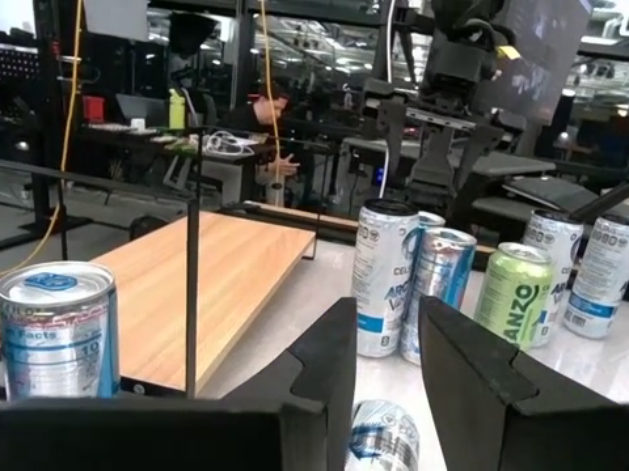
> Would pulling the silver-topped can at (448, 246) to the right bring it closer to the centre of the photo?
No.
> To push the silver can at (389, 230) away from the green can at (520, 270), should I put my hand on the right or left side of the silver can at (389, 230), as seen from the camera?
Right.
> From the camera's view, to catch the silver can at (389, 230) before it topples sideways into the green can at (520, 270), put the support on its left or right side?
Right.
